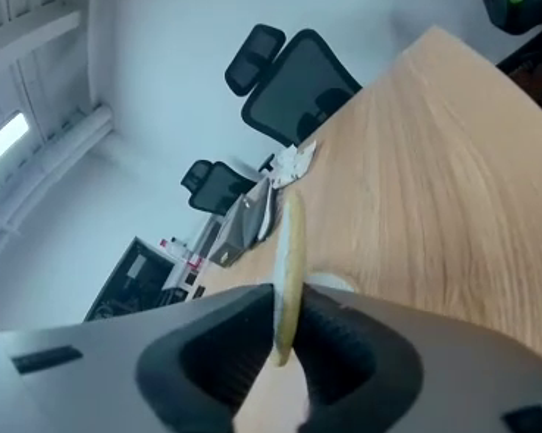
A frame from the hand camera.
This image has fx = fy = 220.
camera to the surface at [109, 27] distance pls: roughly 126.2 cm
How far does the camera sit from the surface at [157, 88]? roughly 169.1 cm
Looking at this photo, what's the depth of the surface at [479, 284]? roughly 12.7 cm
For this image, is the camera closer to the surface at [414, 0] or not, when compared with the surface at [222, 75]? yes
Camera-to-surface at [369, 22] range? roughly 84.3 cm
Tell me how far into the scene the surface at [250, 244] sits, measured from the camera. roughly 60.7 cm
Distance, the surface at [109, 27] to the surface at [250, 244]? roughly 226.3 cm
